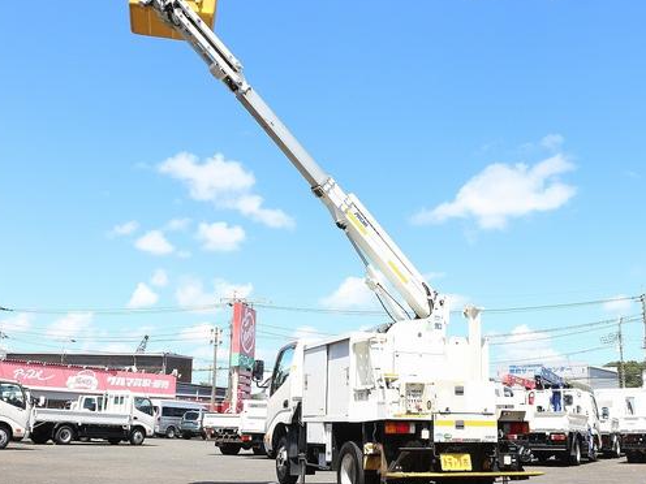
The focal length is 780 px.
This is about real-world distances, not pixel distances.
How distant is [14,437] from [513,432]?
74.8 ft

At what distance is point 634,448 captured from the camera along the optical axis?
25823 millimetres

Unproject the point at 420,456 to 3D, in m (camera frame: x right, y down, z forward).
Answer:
(1.43, 3.15, 11.48)

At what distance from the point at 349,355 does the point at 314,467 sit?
2.98 metres

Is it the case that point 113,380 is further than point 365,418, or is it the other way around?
point 113,380

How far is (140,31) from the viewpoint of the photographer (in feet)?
44.6

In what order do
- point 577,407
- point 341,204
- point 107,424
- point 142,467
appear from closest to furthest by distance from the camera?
point 341,204
point 142,467
point 577,407
point 107,424

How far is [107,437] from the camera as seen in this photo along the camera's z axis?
3646cm

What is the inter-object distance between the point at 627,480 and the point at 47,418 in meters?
25.2

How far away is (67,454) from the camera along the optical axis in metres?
26.4

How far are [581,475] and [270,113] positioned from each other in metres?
12.8

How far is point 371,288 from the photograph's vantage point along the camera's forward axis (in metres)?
13.7

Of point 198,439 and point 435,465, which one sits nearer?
point 435,465

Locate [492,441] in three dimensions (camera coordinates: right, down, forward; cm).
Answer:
(253, 298, 1159)

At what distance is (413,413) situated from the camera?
11378 mm

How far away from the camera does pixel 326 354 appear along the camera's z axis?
44.4 feet

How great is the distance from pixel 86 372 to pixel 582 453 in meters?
40.4

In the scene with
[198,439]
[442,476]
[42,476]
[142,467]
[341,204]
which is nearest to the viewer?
[442,476]

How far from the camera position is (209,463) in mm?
23649

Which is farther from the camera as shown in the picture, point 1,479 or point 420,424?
point 1,479

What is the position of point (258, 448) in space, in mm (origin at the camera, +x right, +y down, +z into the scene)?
(-2461, 7927, 30340)

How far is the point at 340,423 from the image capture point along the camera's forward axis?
1274 centimetres

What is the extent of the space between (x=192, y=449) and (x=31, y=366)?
76.7 feet
